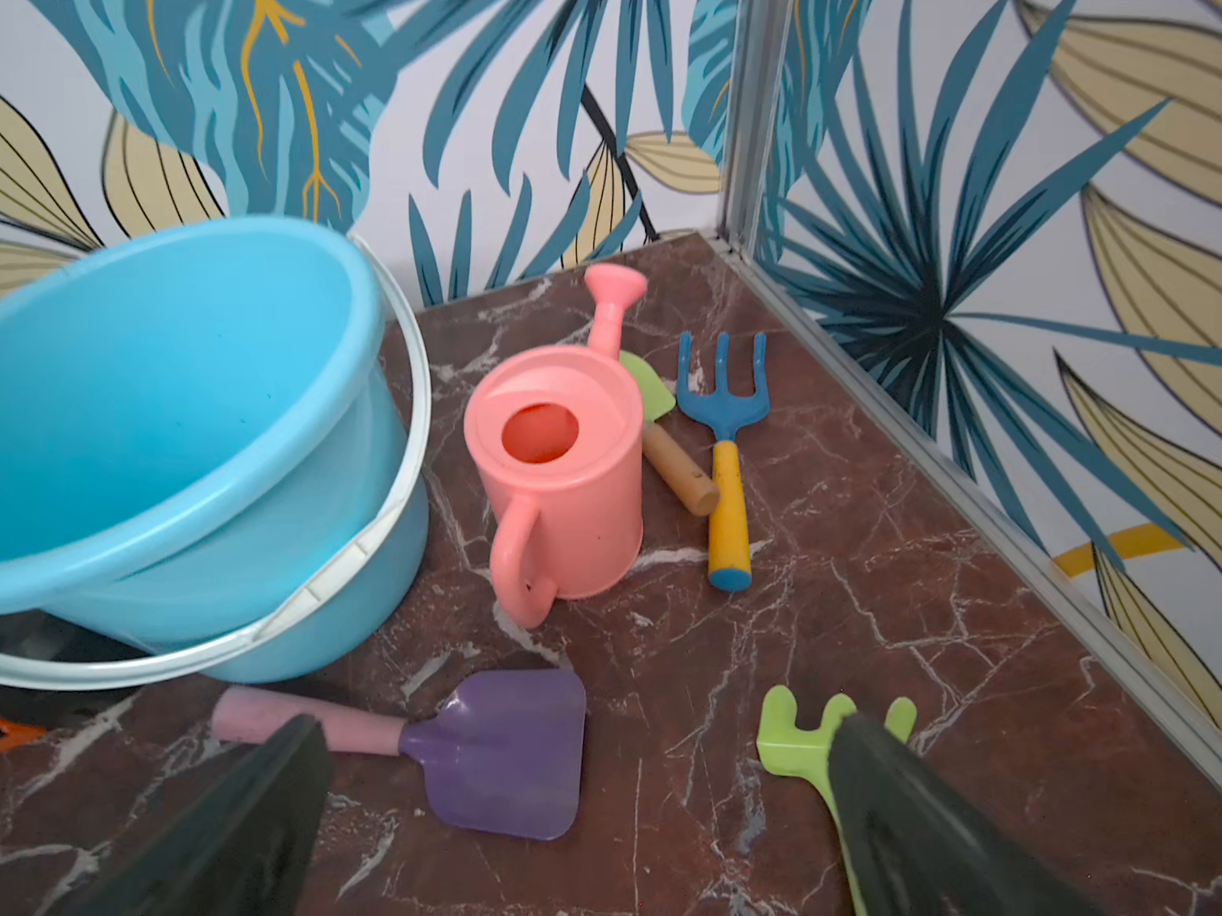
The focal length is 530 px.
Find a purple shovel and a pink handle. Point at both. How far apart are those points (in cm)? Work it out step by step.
Purple shovel: at (498, 748), depth ≈ 28.2 cm
Pink handle: at (253, 712), depth ≈ 28.5 cm
Gap in the image plane ≈ 13.4 cm
Depth gap = 28.5 − 28.2 = 0.3 cm
Total distance = √(gap in the image plane² + depth gap²) = √(13.4² + 0.3²) = 13.4 cm
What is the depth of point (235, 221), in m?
0.30
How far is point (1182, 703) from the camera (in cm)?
31.7
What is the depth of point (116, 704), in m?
0.33
